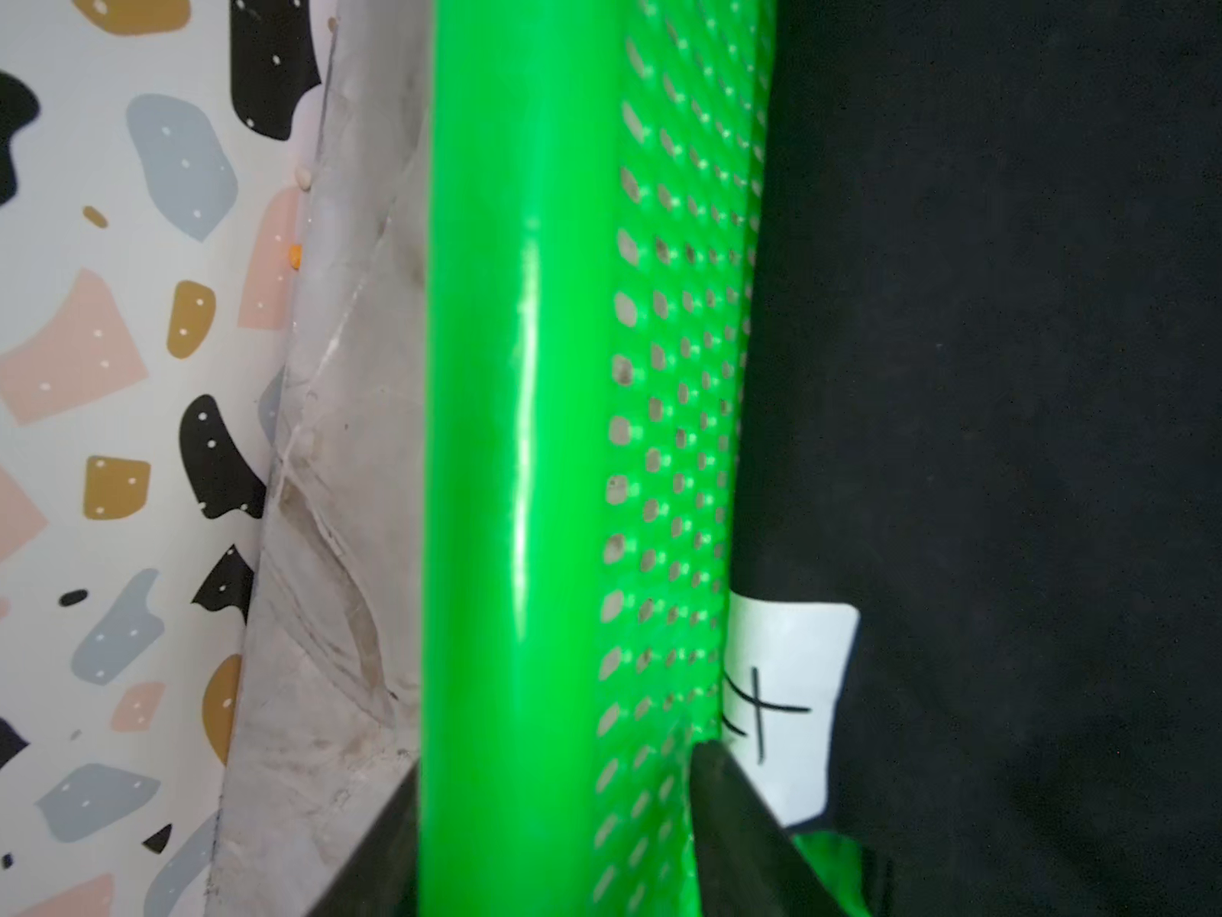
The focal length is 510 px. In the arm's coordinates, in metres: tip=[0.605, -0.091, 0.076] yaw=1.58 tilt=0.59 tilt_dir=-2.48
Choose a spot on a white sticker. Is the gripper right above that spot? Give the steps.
White sticker: at (794, 670)
Where the gripper would land: (621, 712)
Offset right in the picture ~ 0.035 m
Offset up in the picture ~ 0.015 m
Picture right, in the arm's axes = (cos(yaw), sin(yaw)) = (cos(1.58), sin(1.58)) = (-0.009, 1.000)
Picture up, in the arm's axes = (-sin(yaw), cos(yaw)) = (-1.000, -0.009)
Move = offset right * picture right + offset up * picture up = 0.035 * (-0.009, 1.000) + 0.015 * (-1.000, -0.009) = (-0.015, 0.035) m
New position = tip + move = (0.605, -0.091) + (-0.015, 0.035) = (0.590, -0.056) m
Distance to move = sqrt((-0.015)**2 + 0.035**2) = 0.038 m
Lined up (within 0.02 m)? 0.038 >= 0.02, so no
